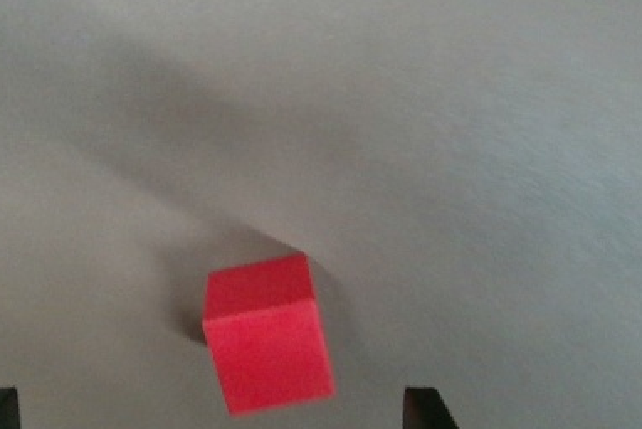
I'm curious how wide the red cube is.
That'd be about 3.1cm.
